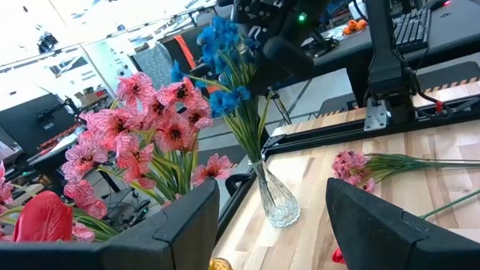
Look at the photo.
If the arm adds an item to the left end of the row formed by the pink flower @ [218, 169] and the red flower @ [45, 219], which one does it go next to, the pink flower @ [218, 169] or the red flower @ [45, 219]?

The red flower

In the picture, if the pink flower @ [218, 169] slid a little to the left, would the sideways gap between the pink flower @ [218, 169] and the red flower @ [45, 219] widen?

No

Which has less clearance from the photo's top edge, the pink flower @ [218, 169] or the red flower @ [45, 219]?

The pink flower

